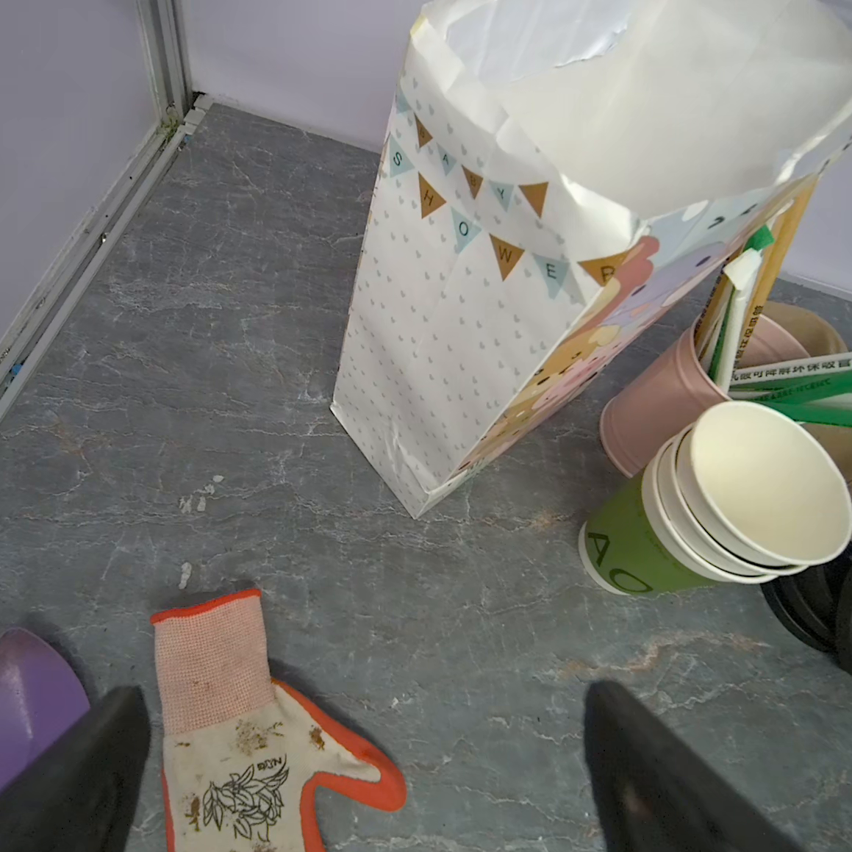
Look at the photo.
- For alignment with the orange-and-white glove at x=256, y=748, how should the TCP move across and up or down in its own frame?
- 56mm to the left, 192mm down
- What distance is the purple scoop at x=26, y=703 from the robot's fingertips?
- 288mm
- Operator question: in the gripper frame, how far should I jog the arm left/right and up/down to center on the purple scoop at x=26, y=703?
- 191mm to the left, 173mm down
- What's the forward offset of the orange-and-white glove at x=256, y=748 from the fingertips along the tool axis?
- 116mm
